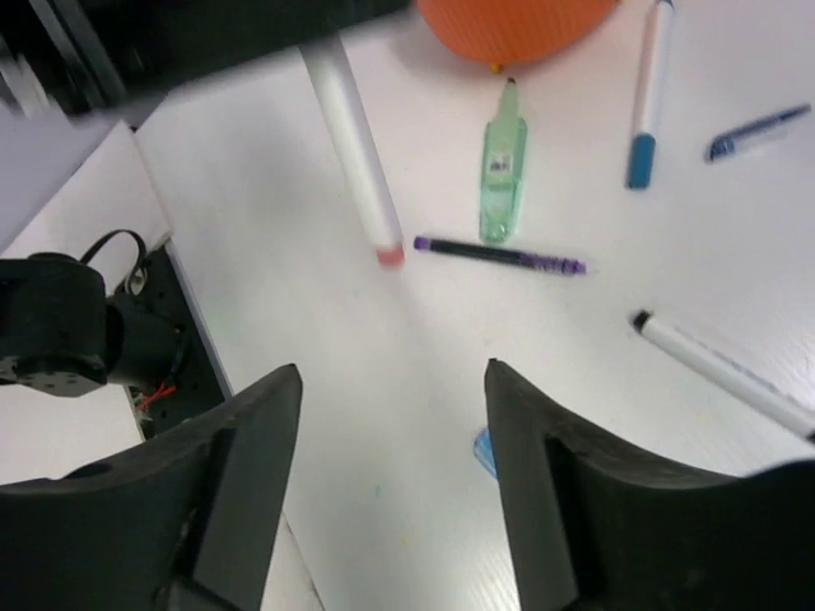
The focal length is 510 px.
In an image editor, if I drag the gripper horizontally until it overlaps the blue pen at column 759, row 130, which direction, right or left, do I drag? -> right
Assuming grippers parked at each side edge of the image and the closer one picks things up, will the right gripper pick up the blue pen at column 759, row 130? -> yes
